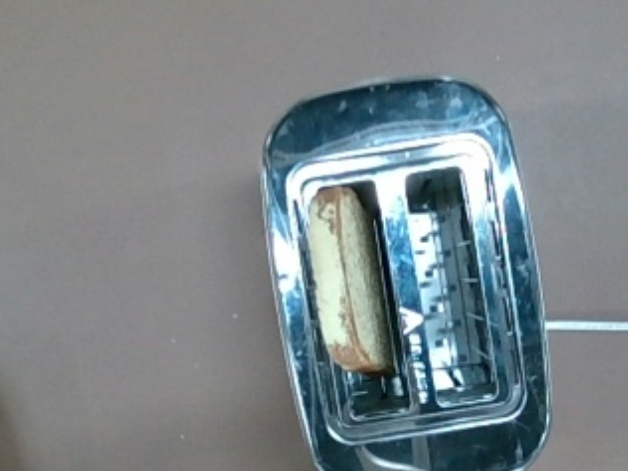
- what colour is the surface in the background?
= it's a greyish brown.
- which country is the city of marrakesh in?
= morocco
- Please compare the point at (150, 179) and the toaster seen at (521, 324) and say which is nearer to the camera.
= toaster seen at (521, 324)
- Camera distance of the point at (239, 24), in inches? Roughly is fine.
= 25
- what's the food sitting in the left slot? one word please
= bread
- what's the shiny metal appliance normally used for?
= browning slices of bread
